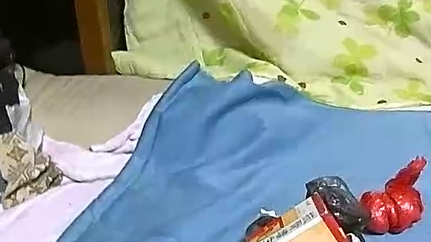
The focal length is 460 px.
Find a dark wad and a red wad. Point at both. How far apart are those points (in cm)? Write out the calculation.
Dark wad: pixel (335, 193), depth ≈ 43.3 cm
Red wad: pixel (387, 206), depth ≈ 50.8 cm
Offset in the image plane ≈ 7.7 cm
Depth offset = 50.8 - 43.3 = 7.5 cm
Distance = √(offset in the image plane² + depth offset²) = √(7.7² + 7.5²) = 10.7 cm
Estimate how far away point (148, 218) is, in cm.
58.3
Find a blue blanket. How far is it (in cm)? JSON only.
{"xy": [192, 175], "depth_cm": 69.1}
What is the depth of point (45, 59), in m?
1.070
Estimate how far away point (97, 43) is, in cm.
103.8
